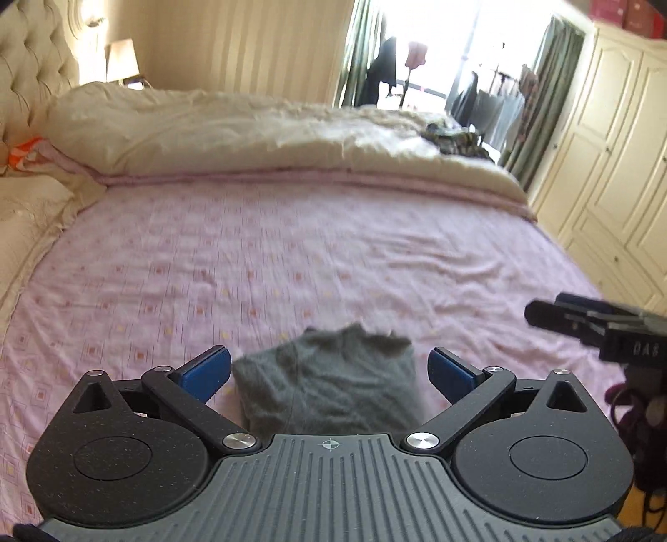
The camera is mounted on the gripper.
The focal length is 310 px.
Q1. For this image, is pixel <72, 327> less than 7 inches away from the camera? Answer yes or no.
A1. No.

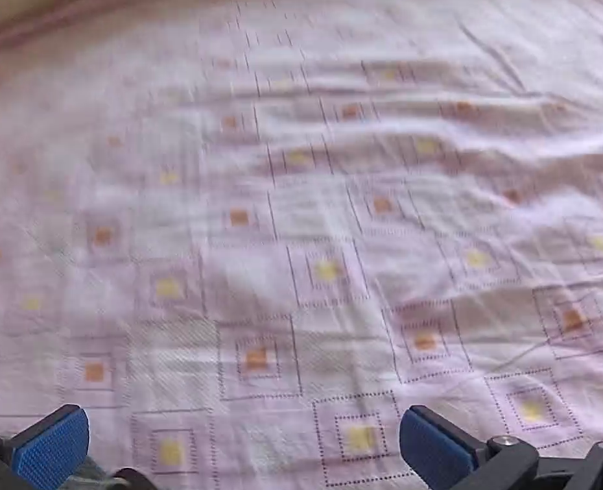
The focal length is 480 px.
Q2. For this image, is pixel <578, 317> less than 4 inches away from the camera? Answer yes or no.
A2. No.

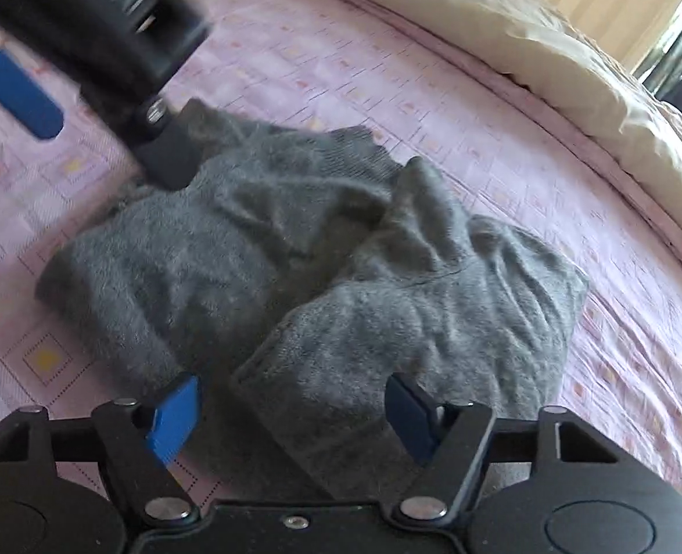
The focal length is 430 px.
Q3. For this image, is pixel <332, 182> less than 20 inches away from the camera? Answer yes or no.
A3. Yes.

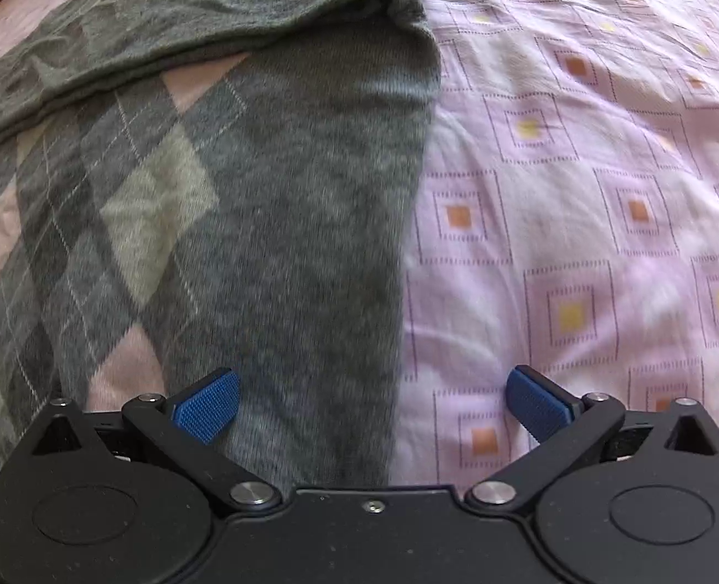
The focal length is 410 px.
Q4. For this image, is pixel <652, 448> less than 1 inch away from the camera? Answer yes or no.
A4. No.

